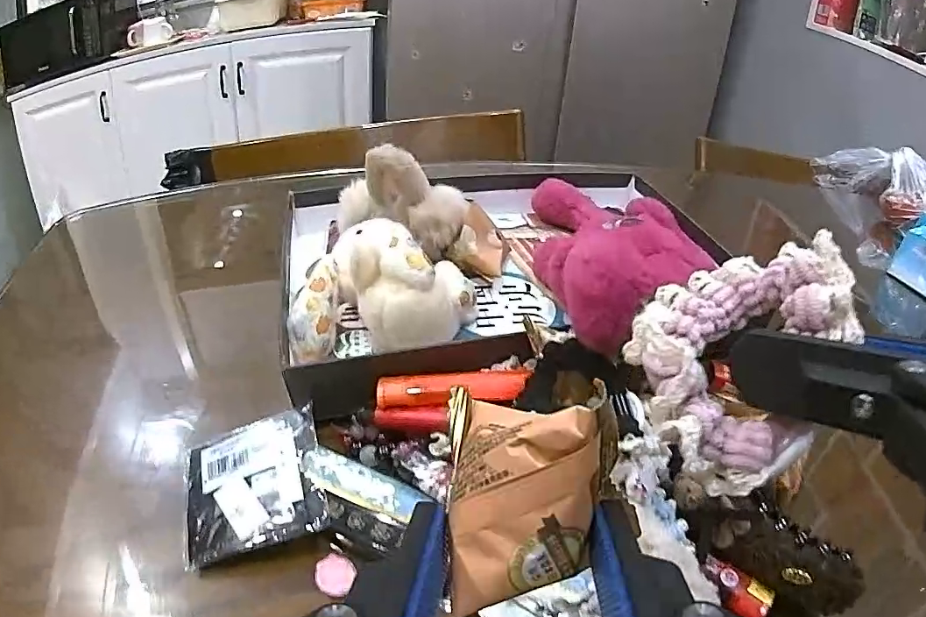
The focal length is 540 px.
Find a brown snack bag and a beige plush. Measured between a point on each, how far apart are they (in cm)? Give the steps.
Brown snack bag: at (526, 471), depth ≈ 11.0 cm
Beige plush: at (394, 190), depth ≈ 33.9 cm
Offset across the image ≈ 16.7 cm
Depth offset = 33.9 − 11.0 = 22.9 cm
Distance = √(offset across the image² + depth offset²) = √(16.7² + 22.9²) = 28.3 cm
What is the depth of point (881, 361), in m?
0.09
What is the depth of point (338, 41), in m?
1.34
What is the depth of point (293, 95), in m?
1.41
